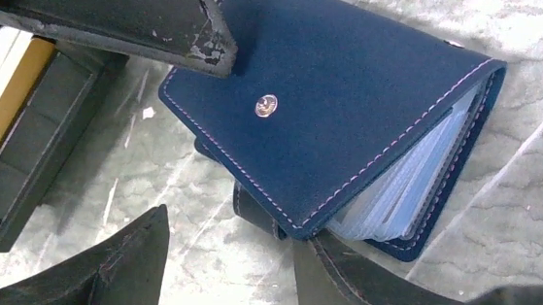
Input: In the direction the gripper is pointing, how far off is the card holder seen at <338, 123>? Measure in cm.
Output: 1.1 centimetres
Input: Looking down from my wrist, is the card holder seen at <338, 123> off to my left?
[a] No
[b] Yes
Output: [a] No
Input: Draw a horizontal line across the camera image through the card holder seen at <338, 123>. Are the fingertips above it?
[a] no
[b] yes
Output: [a] no
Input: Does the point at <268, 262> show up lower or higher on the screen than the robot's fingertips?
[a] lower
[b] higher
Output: [a] lower
